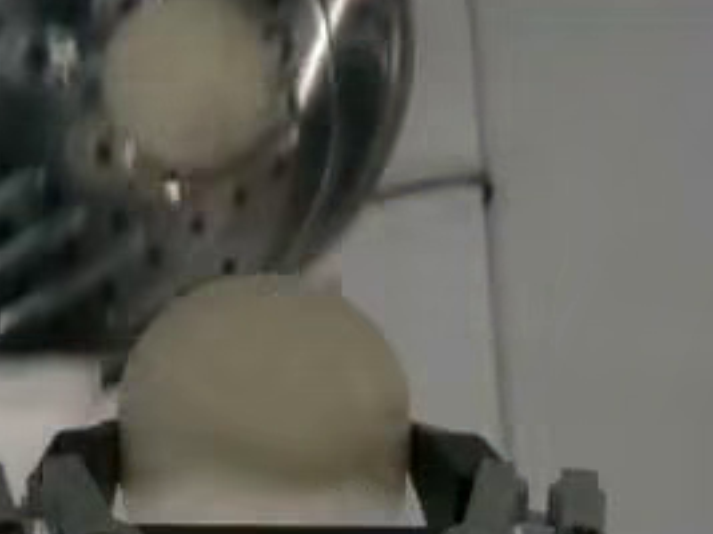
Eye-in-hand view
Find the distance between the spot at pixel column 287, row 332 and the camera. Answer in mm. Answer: 228 millimeters
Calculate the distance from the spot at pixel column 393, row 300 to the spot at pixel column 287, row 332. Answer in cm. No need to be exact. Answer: 35 centimeters
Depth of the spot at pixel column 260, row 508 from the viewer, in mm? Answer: 213 millimeters
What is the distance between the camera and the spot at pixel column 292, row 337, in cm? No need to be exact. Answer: 23 centimeters
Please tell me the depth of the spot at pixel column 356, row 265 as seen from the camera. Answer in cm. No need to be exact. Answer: 58 centimeters
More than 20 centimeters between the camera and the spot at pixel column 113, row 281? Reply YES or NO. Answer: YES
